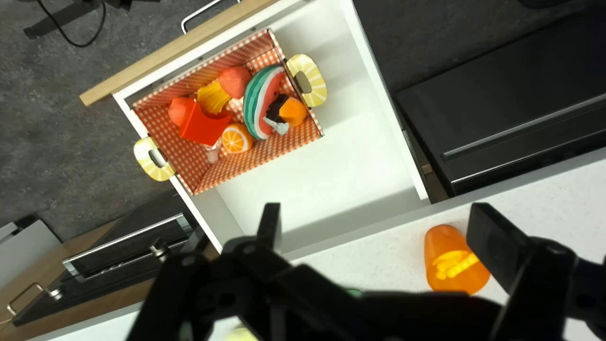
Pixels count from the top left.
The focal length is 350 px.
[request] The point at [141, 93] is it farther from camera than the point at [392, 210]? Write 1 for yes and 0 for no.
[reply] 0
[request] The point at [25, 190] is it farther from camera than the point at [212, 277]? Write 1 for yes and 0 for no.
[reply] 1
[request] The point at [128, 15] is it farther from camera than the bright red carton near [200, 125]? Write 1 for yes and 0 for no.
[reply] 1
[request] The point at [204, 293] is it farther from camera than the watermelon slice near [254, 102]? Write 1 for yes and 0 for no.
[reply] 0
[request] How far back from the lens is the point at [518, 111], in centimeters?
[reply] 64.6 centimetres.
